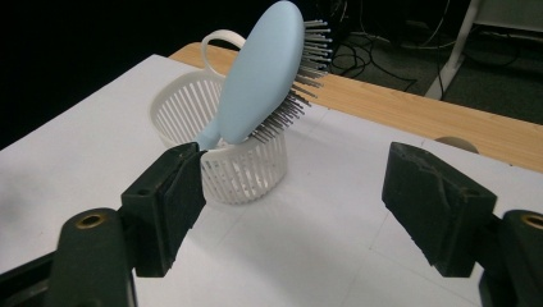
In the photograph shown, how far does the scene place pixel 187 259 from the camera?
0.258 meters

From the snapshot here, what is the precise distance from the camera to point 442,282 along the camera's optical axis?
0.213m

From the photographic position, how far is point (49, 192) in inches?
13.55

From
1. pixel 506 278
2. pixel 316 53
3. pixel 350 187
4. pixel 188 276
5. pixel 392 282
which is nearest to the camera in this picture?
pixel 506 278

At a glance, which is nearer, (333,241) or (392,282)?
(392,282)

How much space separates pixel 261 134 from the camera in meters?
0.212

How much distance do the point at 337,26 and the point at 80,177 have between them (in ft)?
5.742

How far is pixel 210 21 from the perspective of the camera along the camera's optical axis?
4.573ft

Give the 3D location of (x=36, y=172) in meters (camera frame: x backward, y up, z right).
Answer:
(-0.373, -0.024, -0.316)

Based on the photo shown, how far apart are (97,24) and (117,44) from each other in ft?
0.300

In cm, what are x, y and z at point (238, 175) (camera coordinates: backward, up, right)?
(-24.8, -1.9, -2.8)

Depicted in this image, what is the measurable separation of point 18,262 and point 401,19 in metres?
1.765

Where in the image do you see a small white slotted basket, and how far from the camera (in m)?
[240, 170], 0.240 m

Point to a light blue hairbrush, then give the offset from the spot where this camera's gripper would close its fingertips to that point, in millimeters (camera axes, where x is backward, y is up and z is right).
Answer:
(261, 70), offset (-51, 57, -14)

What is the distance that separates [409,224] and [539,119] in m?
1.529

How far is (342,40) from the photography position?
70.14 inches

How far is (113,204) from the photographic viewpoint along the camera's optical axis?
0.316m

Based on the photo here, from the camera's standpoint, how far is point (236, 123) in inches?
7.76
